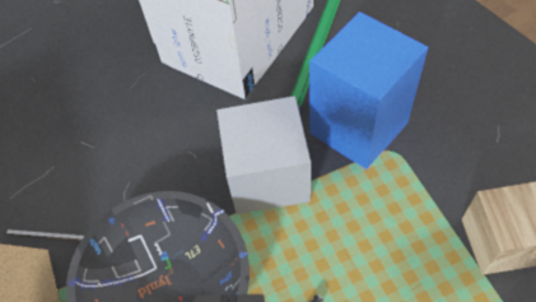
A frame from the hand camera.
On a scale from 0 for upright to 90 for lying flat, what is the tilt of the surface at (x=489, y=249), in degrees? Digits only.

0

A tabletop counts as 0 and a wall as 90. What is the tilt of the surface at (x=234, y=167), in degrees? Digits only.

0

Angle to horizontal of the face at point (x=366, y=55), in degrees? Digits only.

0

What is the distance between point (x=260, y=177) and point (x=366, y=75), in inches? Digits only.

3

